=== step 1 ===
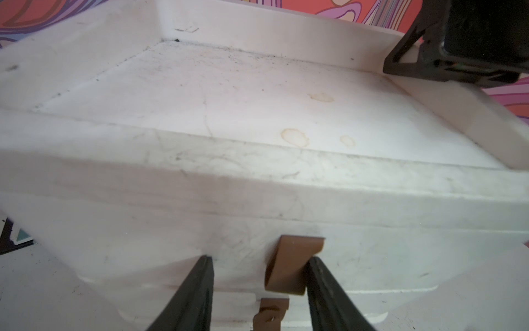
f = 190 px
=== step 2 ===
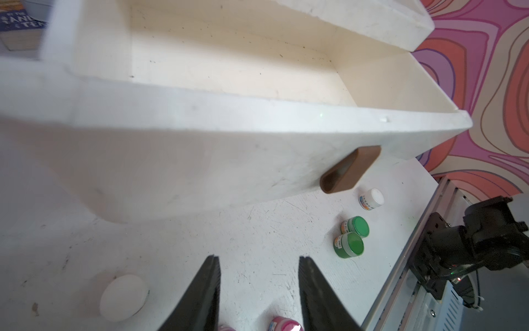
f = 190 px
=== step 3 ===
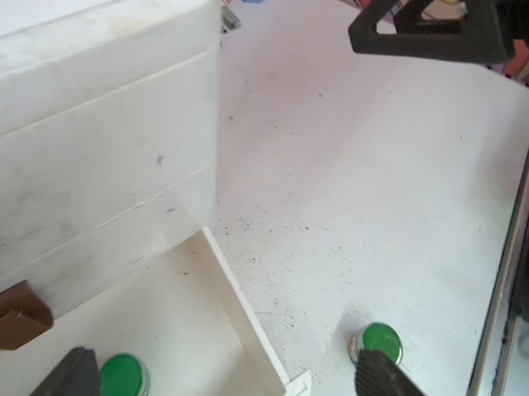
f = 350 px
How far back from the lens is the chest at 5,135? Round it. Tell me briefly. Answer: Somewhere near 11 cm.
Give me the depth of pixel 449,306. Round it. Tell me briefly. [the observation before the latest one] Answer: That's 33 cm.
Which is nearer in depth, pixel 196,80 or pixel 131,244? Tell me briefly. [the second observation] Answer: Pixel 196,80 is in front.
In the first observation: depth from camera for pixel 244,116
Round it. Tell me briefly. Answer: Looks like 10 cm.
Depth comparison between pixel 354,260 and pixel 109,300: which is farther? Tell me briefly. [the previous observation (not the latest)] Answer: Pixel 354,260 is further.
